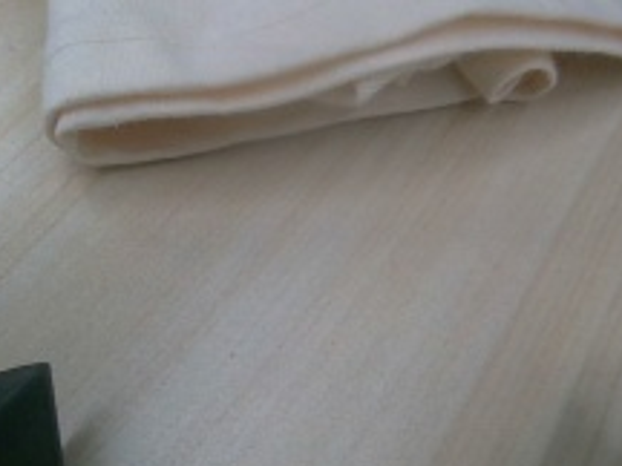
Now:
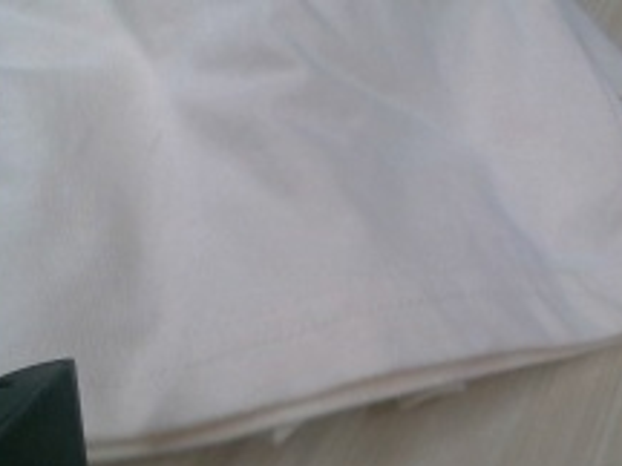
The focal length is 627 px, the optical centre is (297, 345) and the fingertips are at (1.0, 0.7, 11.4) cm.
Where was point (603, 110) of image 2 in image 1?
out of view
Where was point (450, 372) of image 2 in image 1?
[545, 34]
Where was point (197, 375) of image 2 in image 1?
[276, 31]
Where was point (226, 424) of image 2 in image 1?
[305, 75]
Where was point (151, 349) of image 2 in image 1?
[225, 10]
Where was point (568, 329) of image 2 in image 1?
out of view
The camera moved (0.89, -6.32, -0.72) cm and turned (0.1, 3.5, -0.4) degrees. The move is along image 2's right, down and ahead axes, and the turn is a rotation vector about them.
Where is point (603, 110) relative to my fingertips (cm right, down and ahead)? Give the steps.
In image 1: out of view, so can't triangulate
Depth by eye ≈ 17.1 cm
Right of the camera = (x - centre x) × depth / focal length = (603 - 297) × 17.1 / 627 = 8.3 cm
Down from the camera = (y - centre y) × depth / focal length = (110 - 345) × 17.1 / 627 = -6.4 cm
Offset = (right, down, depth) - fingertips = (8.3, -6.4, 17.1) - (1.0, 0.7, 11.4) = (7.3, -7.1, 5.7) cm
Between the fingers? no
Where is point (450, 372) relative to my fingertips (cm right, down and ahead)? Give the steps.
In image 1: (545, 34)
Lens distortion: small
Without the rotation = (545, 34) rotated by (-0.1, -3.5, 0.4) degrees = (504, 44)
Shift in y = 44 - 372 = -328 px
Pixels from centre = 44 - 345 = -301 px
Depth = (focal length × move down - pixels from centre × move ahead) / shift = (627 × (-6.32) - (-301) × (-0.72)) / (-328) = (-3962.64 - 216.72) / (-328) = -4179.36 / (-328) = 12.7 cm
Right of the camera = (x - centre x) × depth / focal length = (450 - 297) × 12.7 / 627 = 3.1 cm
Down from the camera = (y - centre y) × depth / focal length = (372 - 345) × 12.7 / 627 = 0.5 cm
Offset = (right, down, depth) - fingertips = (3.1, 0.5, 12.7) - (1.0, 0.7, 11.4) = (2.1, -0.2, 1.3) cm
Between the fingers? maybe
